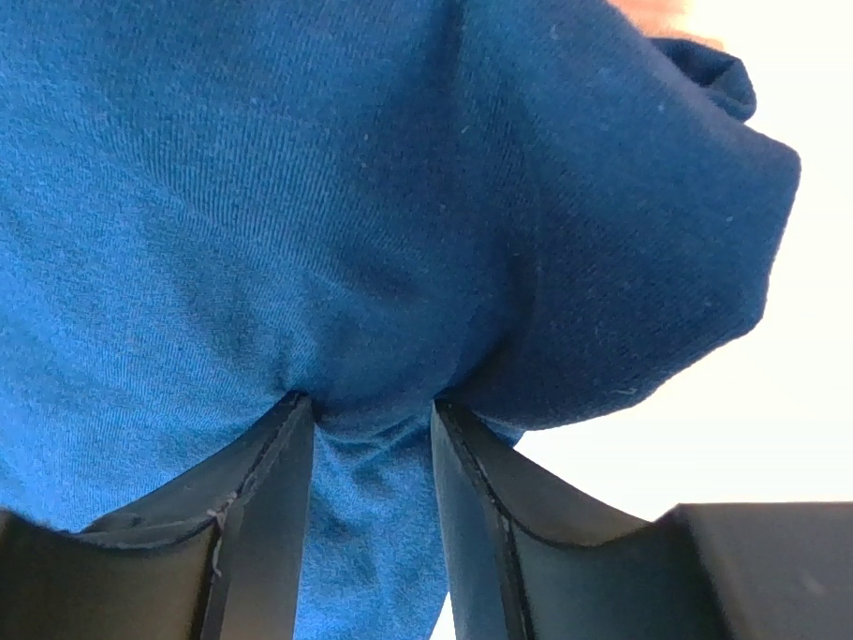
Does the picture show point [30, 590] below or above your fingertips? Below.
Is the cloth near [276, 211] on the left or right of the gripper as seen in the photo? Left.
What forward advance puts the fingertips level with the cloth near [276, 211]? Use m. 0.012 metres.
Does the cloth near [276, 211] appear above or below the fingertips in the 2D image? Above.
